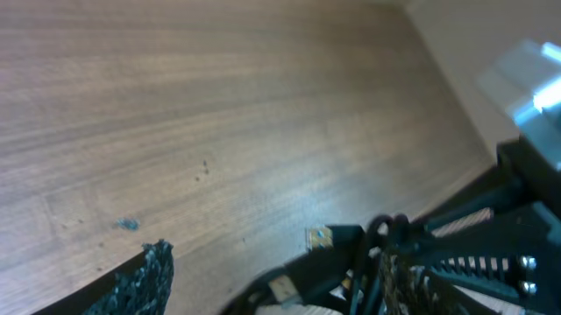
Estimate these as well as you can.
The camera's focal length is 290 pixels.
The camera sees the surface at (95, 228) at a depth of 26.7 cm.
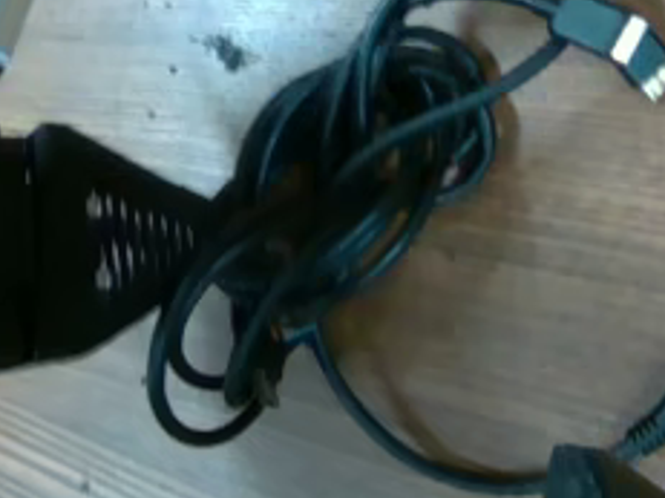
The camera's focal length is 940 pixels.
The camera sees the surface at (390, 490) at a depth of 33.4 cm.
